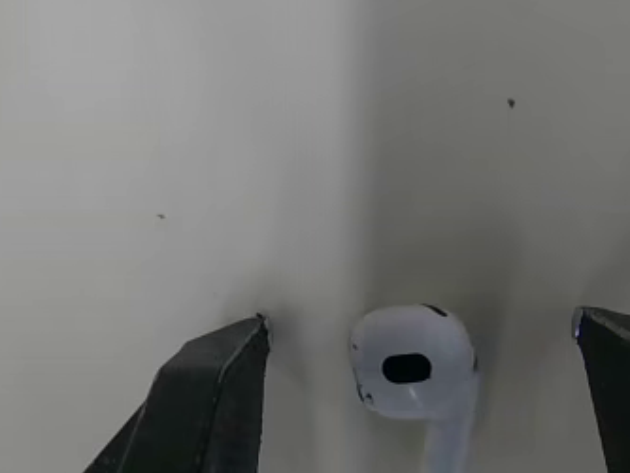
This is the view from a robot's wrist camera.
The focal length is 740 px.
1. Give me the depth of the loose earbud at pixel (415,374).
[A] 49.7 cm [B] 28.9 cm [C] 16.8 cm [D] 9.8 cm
D
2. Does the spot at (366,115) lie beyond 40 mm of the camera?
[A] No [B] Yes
B
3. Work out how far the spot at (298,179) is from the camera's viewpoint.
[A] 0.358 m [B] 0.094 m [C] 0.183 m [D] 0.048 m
B
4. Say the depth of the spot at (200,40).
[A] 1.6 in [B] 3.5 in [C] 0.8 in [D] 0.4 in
B
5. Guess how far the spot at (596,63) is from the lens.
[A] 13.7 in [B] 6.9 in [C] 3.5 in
C
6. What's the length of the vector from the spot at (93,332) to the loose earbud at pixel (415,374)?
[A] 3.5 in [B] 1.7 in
B
